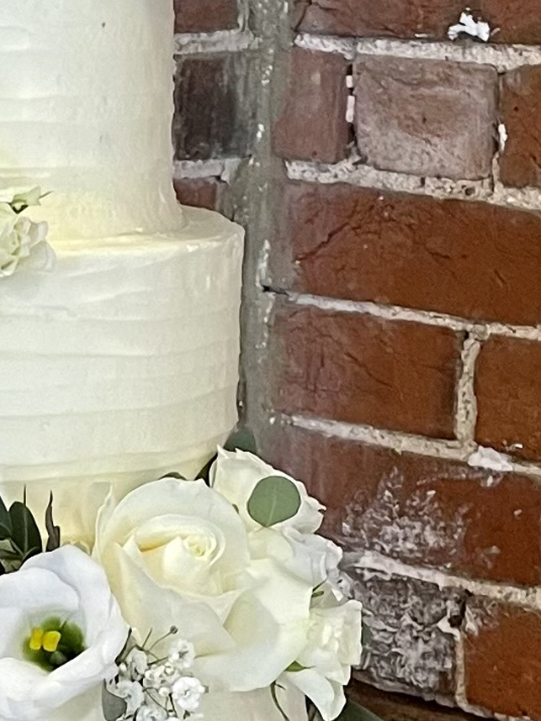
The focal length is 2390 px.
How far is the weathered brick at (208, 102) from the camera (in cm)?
164.4
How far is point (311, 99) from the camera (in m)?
1.62
